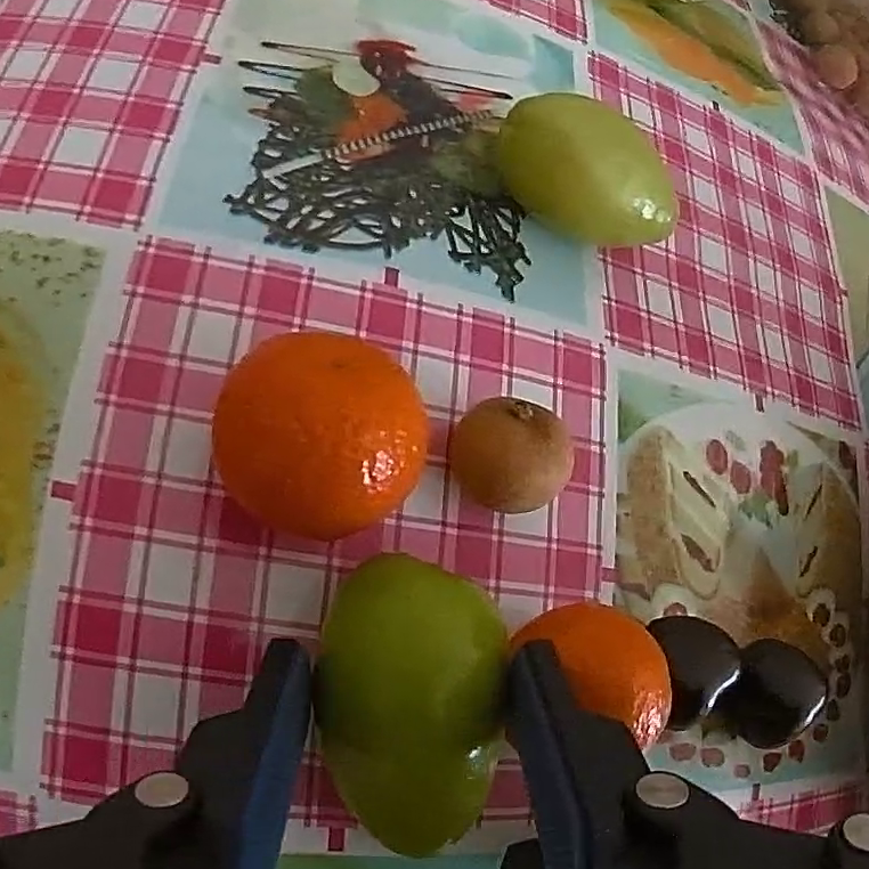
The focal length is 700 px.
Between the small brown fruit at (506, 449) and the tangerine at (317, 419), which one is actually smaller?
The small brown fruit
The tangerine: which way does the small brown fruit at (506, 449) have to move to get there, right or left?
Left
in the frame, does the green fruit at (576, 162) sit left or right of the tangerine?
Right
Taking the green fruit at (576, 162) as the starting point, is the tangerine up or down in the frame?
Down
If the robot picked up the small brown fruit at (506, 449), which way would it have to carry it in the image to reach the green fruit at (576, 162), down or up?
Up
